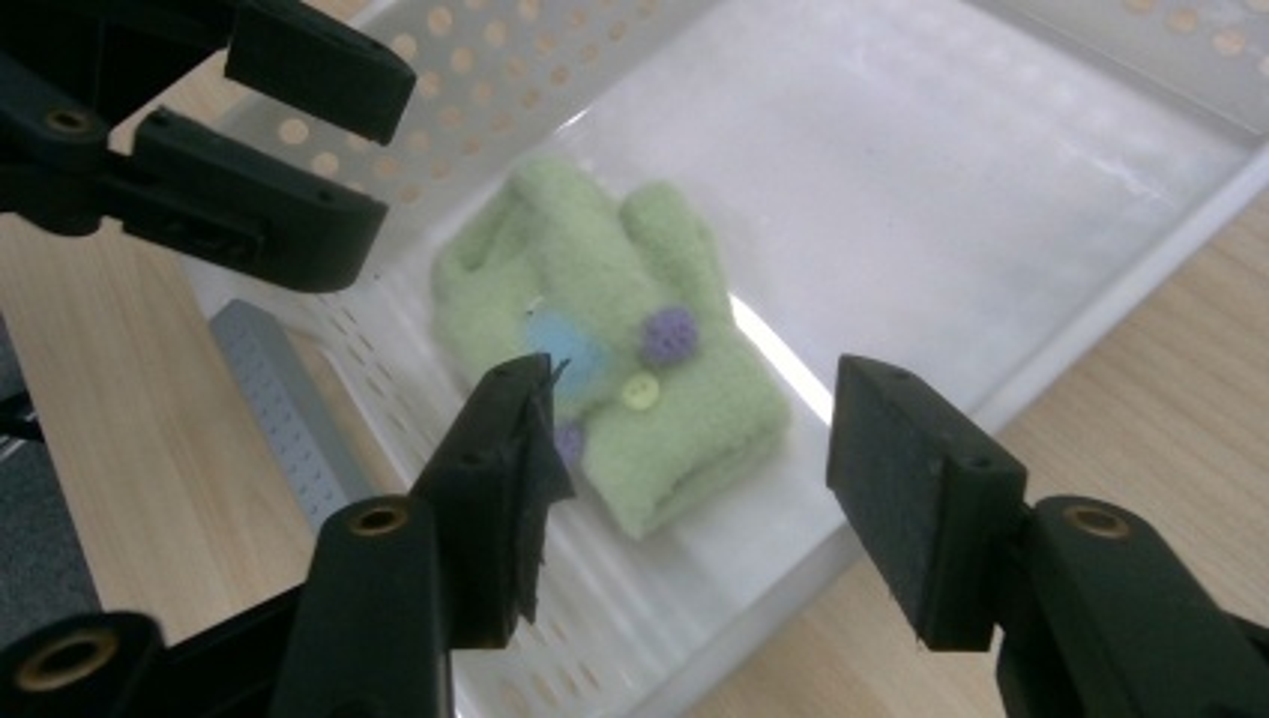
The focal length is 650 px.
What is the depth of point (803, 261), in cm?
22.9
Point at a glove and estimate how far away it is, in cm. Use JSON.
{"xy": [630, 327], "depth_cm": 17.2}
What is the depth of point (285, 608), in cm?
6.3
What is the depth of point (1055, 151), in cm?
22.3
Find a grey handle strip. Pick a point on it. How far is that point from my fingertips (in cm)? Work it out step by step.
Where the fingertips would meet: at (684, 396), depth ≈ 11.2 cm
Grey handle strip: at (282, 405), depth ≈ 15.2 cm
Forward = object depth − fingertip depth = 15.2 − 11.2 = 4.0 cm
Right of the fingertips ≈ -9.1 cm
Down from the fingertips ≈ 0.4 cm
Distance = √(forward² + right² + down²) = √(4.0² + (-9.1)² + 0.4²) = 9.9 cm
